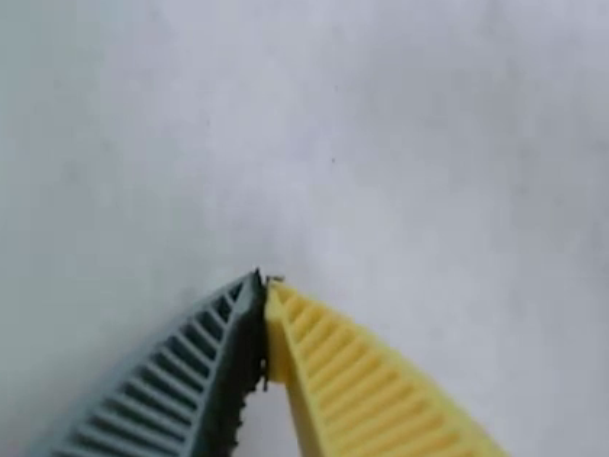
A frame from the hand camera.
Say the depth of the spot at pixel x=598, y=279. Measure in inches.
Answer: 5.6 in
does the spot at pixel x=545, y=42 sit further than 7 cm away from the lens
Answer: Yes
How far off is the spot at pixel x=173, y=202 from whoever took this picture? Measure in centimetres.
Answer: 15.9 cm
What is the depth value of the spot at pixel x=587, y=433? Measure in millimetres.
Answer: 138 mm
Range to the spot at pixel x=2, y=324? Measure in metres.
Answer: 0.160 m
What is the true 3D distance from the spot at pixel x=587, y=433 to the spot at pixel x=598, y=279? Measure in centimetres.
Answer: 3.2 cm
